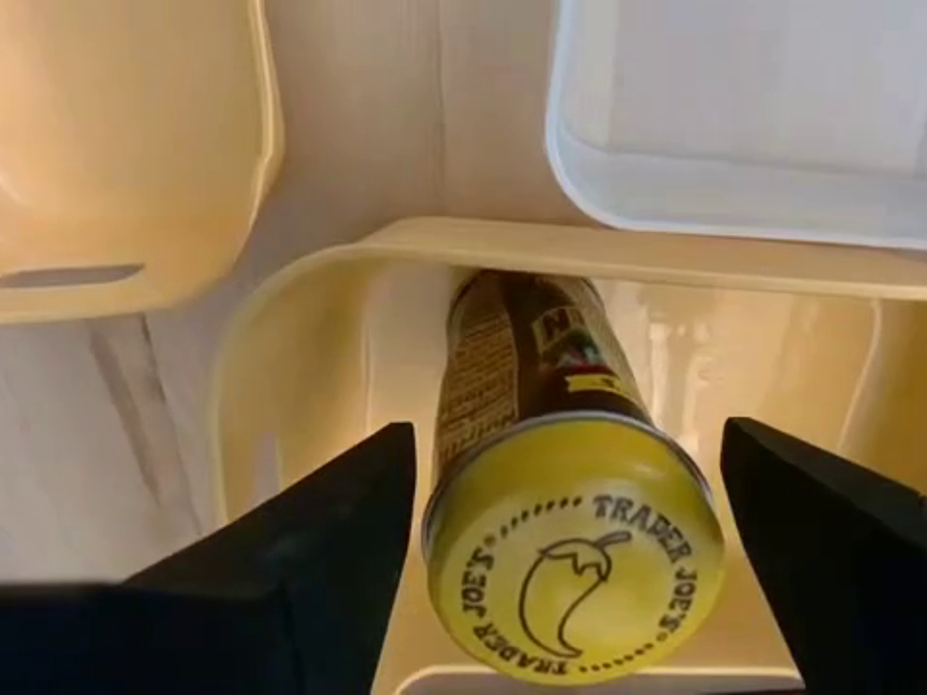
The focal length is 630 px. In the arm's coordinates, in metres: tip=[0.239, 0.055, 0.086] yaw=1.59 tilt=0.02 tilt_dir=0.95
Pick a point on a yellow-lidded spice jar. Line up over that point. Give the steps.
Yellow-lidded spice jar: pixel (561, 551)
Spot straight below the gripper: (569, 453)
Offset right in the picture: about -0.003 m
Offset up in the picture: about -0.007 m
Picture right, in the arm's axes = (cos(yaw), sin(yaw)) = (cos(1.59), sin(1.59)) = (-0.019, 1.000)
Picture up, in the arm's axes = (-sin(yaw), cos(yaw)) = (-1.000, -0.019)
Move = offset right * picture right + offset up * picture up = -0.003 * (-0.019, 1.000) + (-0.007) * (-1.000, -0.019) = (0.007, -0.003) m
Target = tip + move = (0.239, 0.055) + (0.007, -0.003) = (0.246, 0.052) m
Length of the move = sqrt(0.007^2 + (-0.003)^2) = 0.008 m
Lined up to begin with (within 0.02 m)? 0.008 < 0.02, so yes
